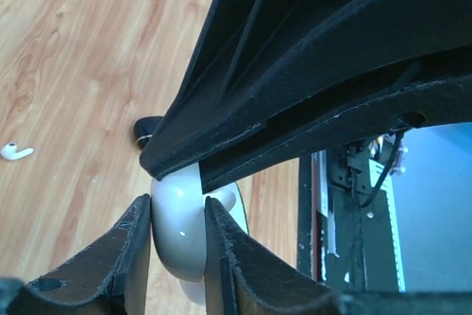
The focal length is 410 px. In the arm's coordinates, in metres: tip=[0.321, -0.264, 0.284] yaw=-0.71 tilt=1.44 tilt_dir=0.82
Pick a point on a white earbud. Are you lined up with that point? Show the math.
White earbud: at (10, 152)
Going straight down, the gripper lands at: (177, 203)
Offset right in the picture ≈ -0.092 m
Offset up in the picture ≈ 0.156 m
Picture right, in the arm's axes = (cos(yaw), sin(yaw)) = (cos(-0.71), sin(-0.71)) = (0.758, -0.652)
Picture up, in the arm's axes = (-sin(yaw), cos(yaw)) = (0.652, 0.758)
Move = offset right × picture right + offset up × picture up = -0.092 × (0.758, -0.652) + 0.156 × (0.652, 0.758) = (0.032, 0.178) m
New position = tip + move = (0.321, -0.264) + (0.032, 0.178) = (0.353, -0.086) m
Length of the move = √(0.032² + 0.178²) = 0.181 m
Lined up (within 0.02 m)? 0.181 ≥ 0.02, so no
